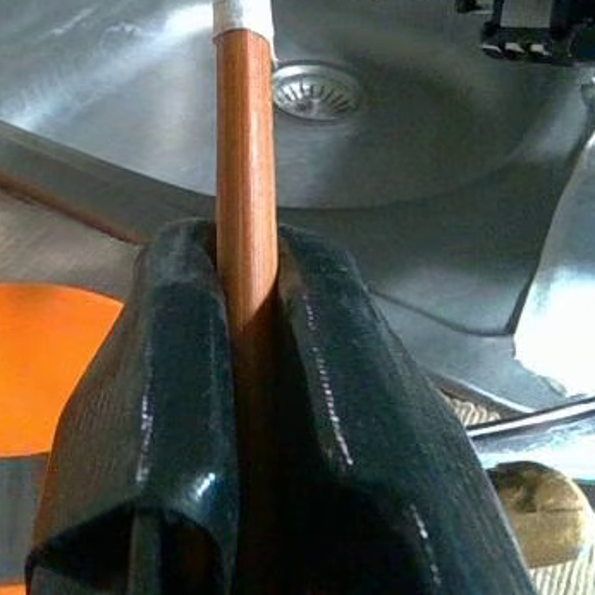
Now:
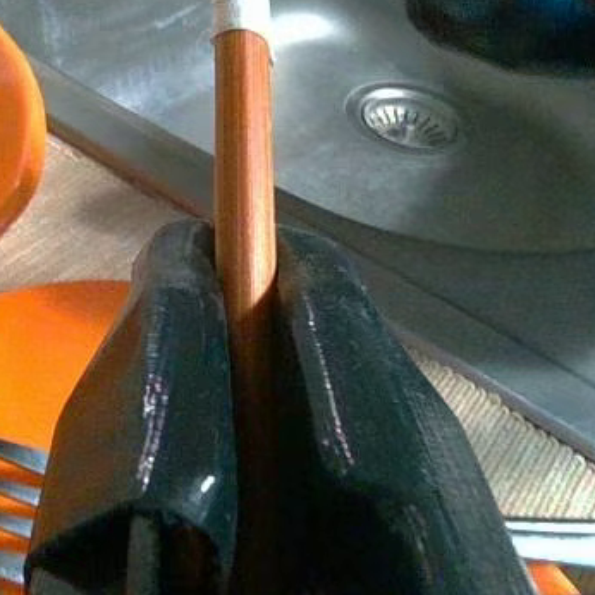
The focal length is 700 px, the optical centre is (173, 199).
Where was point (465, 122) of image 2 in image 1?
[365, 89]
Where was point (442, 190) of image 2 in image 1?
[350, 156]
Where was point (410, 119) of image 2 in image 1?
[315, 93]
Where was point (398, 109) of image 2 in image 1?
[303, 84]
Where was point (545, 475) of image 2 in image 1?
hidden
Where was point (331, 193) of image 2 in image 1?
hidden
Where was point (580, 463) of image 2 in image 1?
hidden
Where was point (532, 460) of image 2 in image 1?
hidden
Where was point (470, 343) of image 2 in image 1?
hidden
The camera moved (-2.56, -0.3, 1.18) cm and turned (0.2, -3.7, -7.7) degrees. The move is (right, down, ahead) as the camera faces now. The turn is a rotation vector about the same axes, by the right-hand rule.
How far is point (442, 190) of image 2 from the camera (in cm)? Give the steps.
Same point in image 1: (350, 156)
Lens distortion: small
Without the rotation = (350, 156) rotated by (-0.2, 3.7, 7.7) degrees = (403, 185)
Shift in x = 403 - 442 = -39 px
Pixels from centre = 403 - 173 = 230 px
Depth = (focal length * move right - pixels from centre * move ahead) / shift = (700 * (-2.56) - 230 * 1.18) / (-39) = (-1792 - 271.4) / (-39) = -2063.4 / (-39) = 52.9 cm
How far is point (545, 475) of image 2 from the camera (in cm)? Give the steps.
Same point in image 1: hidden, so can't triangulate
Depth by eye ≈ 15.0 cm
